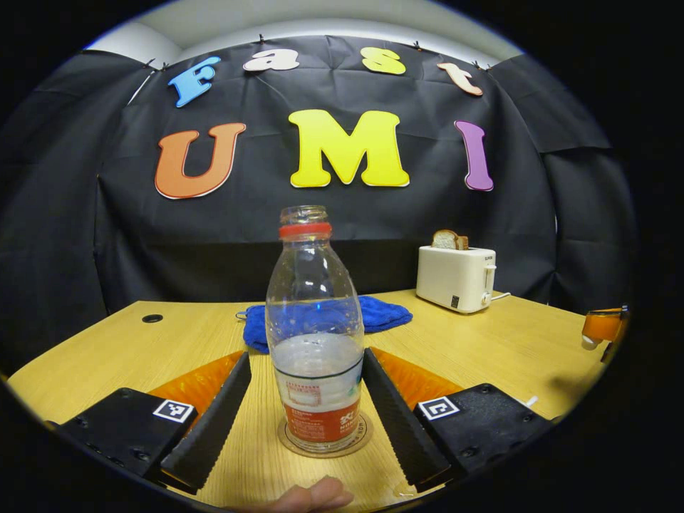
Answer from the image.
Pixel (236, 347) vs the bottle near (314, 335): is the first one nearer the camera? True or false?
False.
